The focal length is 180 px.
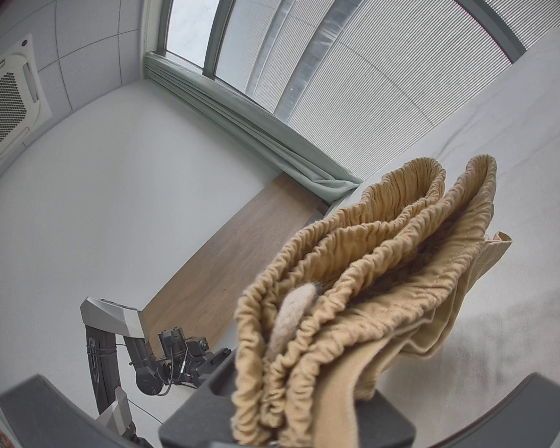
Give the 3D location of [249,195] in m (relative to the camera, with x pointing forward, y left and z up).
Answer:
(1.252, 0.216, 0.204)

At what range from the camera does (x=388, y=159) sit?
0.996m

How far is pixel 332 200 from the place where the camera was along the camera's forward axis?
4.331 ft

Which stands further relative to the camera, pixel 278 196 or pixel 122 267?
pixel 278 196

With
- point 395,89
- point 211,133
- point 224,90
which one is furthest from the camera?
point 211,133

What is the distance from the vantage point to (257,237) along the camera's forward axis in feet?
3.608

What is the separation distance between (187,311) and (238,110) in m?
1.366

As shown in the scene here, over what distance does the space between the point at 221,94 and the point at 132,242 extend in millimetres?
1213

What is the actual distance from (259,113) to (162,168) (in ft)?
2.571

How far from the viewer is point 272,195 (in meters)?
1.286

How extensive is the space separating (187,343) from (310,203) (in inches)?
48.21

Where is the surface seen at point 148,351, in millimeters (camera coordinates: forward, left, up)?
(275, 285, -265)

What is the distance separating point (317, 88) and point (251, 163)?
723 mm

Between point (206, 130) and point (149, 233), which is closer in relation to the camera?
point (149, 233)

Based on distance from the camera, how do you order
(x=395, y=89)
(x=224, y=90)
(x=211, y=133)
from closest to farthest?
(x=395, y=89) < (x=224, y=90) < (x=211, y=133)

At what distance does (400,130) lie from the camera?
0.851m

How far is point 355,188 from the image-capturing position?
1157 millimetres

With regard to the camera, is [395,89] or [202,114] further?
[202,114]

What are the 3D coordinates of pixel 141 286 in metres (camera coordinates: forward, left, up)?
(0.758, 0.720, -0.309)

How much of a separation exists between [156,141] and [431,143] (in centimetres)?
174.4

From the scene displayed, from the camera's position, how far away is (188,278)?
860 mm

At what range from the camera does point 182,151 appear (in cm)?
122.0

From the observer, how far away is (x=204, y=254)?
94.4cm
